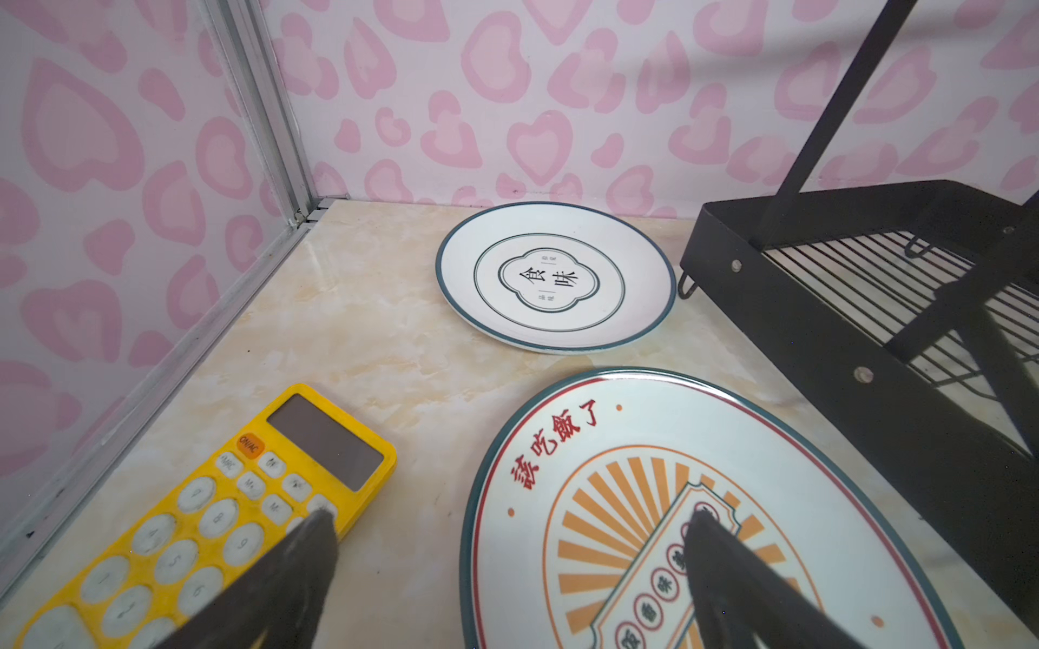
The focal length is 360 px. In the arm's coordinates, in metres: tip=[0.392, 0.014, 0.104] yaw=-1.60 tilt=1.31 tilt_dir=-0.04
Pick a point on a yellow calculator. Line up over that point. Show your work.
Yellow calculator: pixel (304, 461)
Going straight down, the gripper lands at: (495, 615)
Error right in the picture ≈ -0.100 m
Error up in the picture ≈ 0.063 m
Picture right, in the arm's axes = (cos(yaw), sin(yaw)) = (cos(-1.60), sin(-1.60)) = (-0.029, -1.000)
Picture up, in the arm's axes = (-sin(yaw), cos(yaw)) = (1.000, -0.029)
Move = error right * picture right + error up * picture up = -0.100 * (-0.029, -1.000) + 0.063 * (1.000, -0.029) = (0.066, 0.098) m
Target = tip + move = (0.392, 0.014) + (0.066, 0.098) = (0.458, 0.112) m
Length of the move = sqrt(0.066^2 + 0.098^2) = 0.118 m
Lined up before moving (within 0.02 m)? 0.118 >= 0.02, so no
